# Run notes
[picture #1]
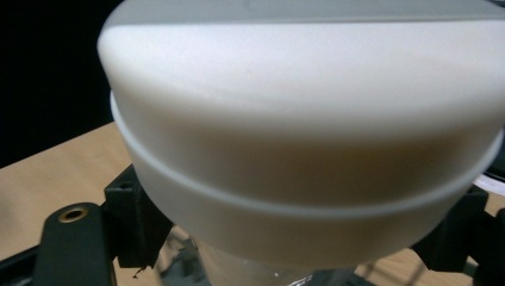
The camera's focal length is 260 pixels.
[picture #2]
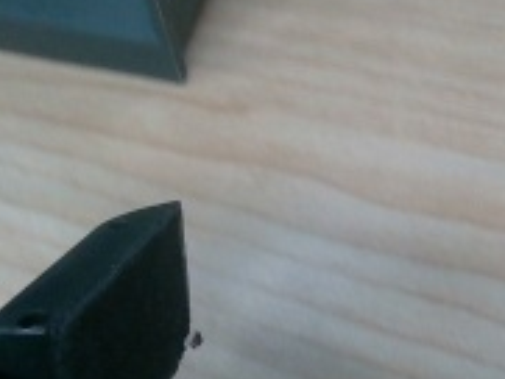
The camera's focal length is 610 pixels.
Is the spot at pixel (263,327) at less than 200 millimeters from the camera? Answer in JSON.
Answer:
{"result": true}
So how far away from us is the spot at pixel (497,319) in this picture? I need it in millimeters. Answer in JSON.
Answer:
{"result_mm": 114}
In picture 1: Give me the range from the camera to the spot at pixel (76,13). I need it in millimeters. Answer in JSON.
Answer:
{"result_mm": 576}
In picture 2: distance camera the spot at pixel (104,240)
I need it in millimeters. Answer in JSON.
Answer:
{"result_mm": 84}
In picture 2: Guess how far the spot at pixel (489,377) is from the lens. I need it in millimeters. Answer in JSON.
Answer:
{"result_mm": 108}
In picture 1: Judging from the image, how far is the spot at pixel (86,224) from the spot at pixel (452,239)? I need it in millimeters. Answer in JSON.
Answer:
{"result_mm": 95}
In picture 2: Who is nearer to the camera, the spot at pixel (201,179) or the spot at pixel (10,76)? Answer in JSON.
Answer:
{"result": "spot at pixel (201,179)"}
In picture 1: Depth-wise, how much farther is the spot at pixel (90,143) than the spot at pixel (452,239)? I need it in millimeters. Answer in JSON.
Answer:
{"result_mm": 372}
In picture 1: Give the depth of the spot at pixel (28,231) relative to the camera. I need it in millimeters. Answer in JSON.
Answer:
{"result_mm": 302}
